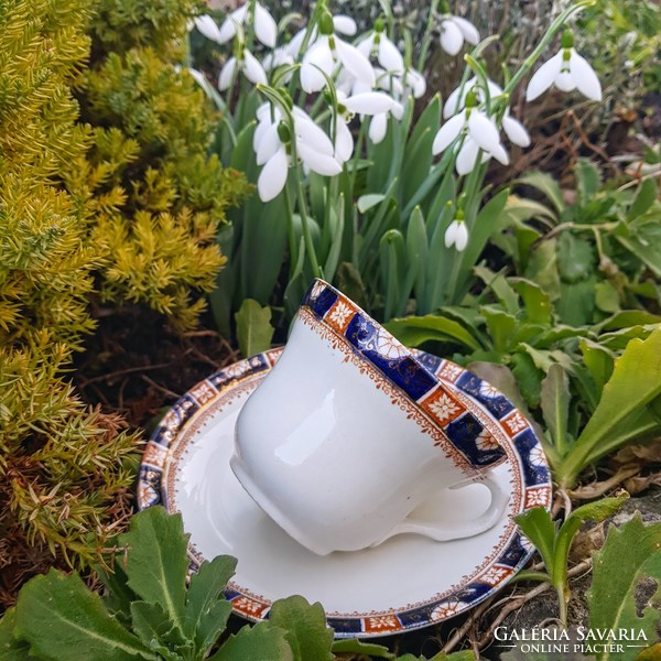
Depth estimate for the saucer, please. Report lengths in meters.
That's 0.44 m.
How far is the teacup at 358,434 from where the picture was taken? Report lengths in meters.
It's 0.42 m away.
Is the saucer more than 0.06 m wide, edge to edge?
Yes
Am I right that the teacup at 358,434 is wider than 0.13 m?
No
